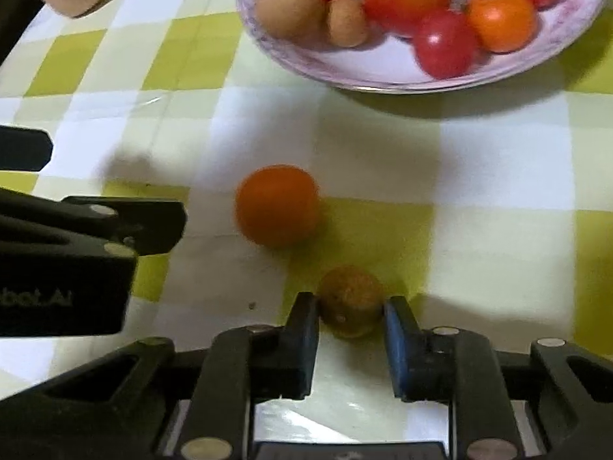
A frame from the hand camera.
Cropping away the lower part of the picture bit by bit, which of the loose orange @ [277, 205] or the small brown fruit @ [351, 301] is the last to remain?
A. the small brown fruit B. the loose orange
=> B.
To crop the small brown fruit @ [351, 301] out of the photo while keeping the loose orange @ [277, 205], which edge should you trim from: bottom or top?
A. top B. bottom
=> B.
